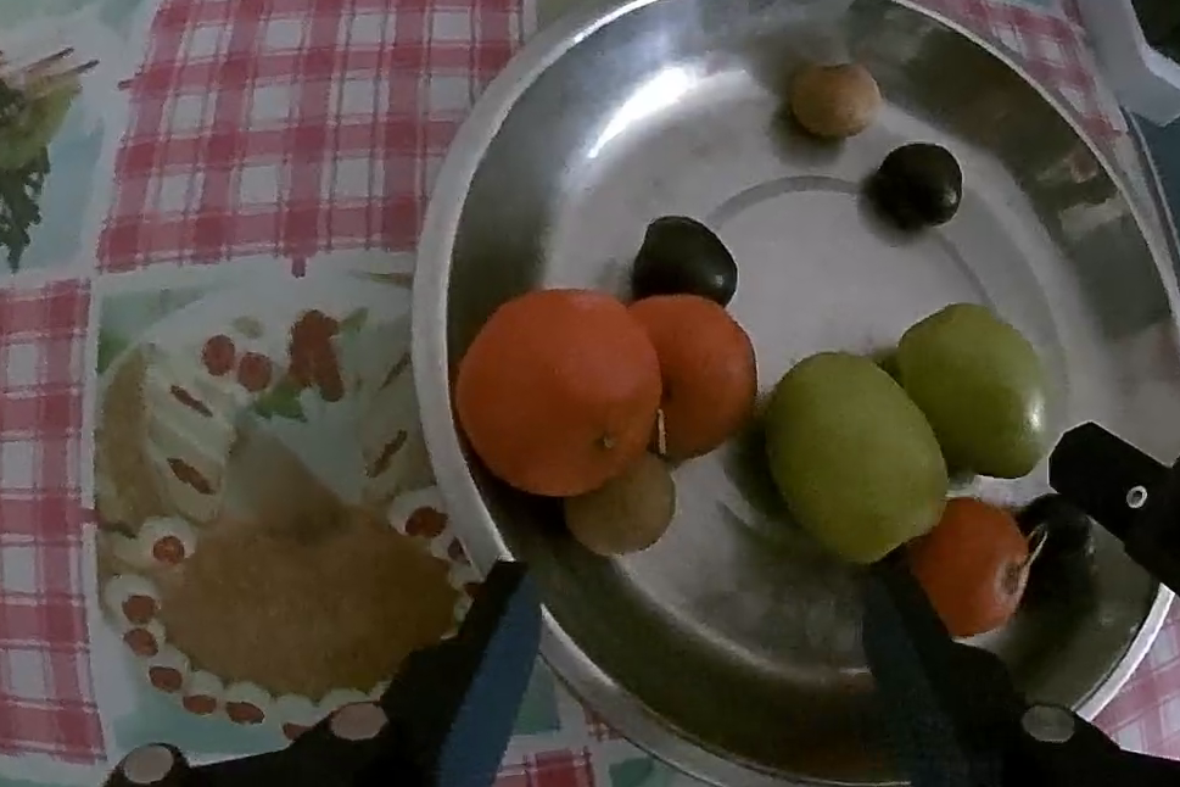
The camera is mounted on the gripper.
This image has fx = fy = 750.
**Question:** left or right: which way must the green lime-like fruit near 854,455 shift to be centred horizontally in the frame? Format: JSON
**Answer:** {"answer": "left"}

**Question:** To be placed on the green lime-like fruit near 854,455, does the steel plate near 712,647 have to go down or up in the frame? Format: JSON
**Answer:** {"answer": "up"}

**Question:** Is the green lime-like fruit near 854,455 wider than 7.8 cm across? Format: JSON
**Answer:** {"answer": false}

